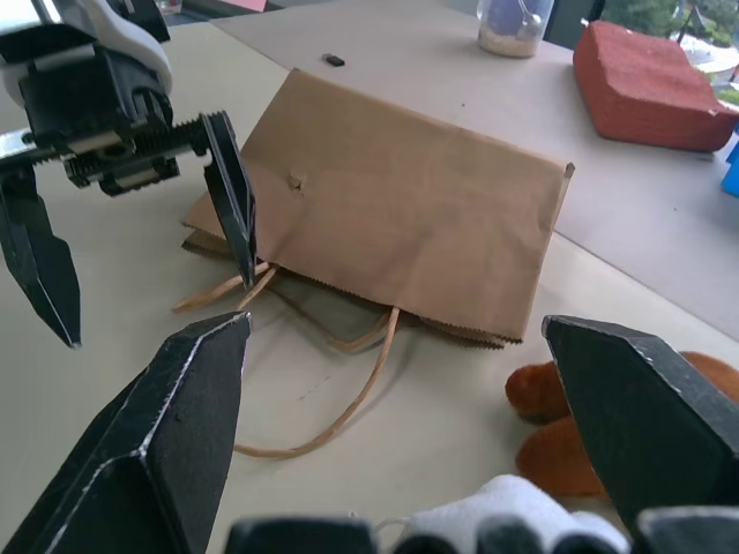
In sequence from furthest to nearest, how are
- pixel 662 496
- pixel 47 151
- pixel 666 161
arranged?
pixel 666 161, pixel 47 151, pixel 662 496

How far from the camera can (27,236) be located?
176 millimetres

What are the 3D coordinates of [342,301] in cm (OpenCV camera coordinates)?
(-1.2, 1.4, 25.3)

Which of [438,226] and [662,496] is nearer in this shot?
[662,496]

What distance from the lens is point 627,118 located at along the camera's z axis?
408mm

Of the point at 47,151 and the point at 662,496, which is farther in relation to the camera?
the point at 47,151

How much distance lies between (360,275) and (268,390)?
0.078 meters

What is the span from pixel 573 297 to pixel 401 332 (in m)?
0.106

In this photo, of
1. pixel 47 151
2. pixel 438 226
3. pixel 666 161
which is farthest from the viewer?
pixel 666 161

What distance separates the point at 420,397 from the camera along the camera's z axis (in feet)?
0.692

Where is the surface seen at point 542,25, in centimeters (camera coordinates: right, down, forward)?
(23.4, -33.0, 59.3)

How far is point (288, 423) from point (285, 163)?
0.161 metres

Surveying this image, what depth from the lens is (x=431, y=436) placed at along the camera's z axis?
0.644 ft

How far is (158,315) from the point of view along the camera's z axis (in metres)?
0.233

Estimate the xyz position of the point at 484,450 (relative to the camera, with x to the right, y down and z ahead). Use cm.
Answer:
(5.1, 7.4, 19.3)

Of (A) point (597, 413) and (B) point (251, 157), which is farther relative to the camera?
(B) point (251, 157)

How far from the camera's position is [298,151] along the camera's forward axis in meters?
0.290

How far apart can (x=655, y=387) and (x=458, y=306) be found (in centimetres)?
16.8

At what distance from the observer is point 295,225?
262 mm

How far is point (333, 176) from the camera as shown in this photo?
0.926 feet

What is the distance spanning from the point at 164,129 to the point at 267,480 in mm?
156

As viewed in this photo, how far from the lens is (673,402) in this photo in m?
0.065

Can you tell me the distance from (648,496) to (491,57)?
0.614m
